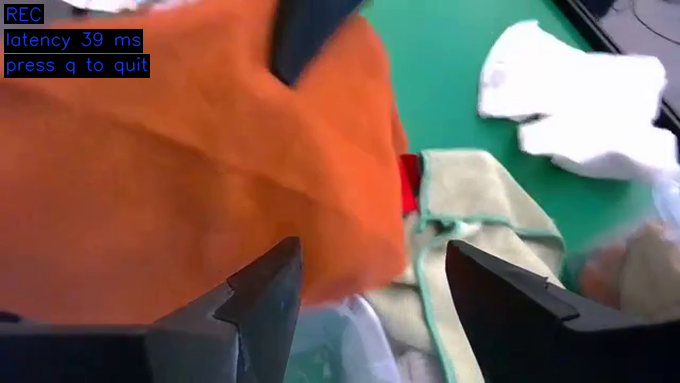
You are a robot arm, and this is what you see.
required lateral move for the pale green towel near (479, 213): right
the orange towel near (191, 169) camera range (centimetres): 11
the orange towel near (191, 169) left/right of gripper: left
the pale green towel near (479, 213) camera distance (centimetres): 32
